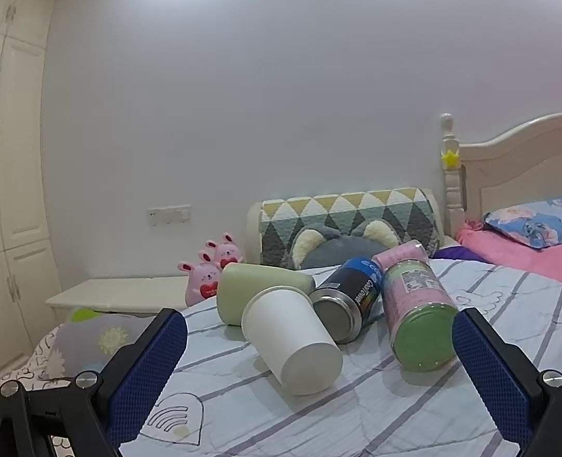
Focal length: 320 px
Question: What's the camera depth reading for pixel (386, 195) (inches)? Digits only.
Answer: 47.8

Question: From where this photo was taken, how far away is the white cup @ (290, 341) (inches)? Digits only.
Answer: 9.2

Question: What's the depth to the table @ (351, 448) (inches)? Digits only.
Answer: 6.6

